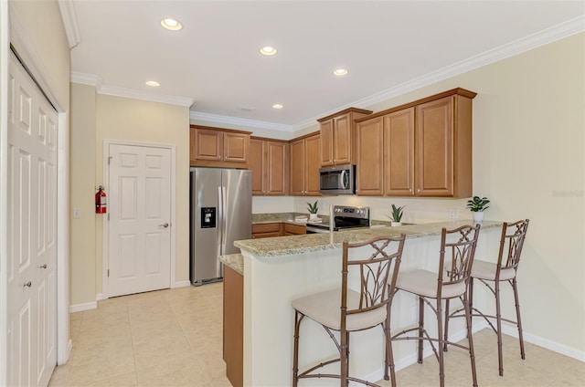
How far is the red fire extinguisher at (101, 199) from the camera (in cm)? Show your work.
Opposite edges: (100, 185), (101, 214)
True size: about 34.3 cm
Size in pixels = sqrt((101 - 100)^2 + (214 - 185)^2) = 29 px
Focal length: about 300 px
Depth = focal length * true size / size in pixels = 300 * 34.3 / 29 = 354.8 cm
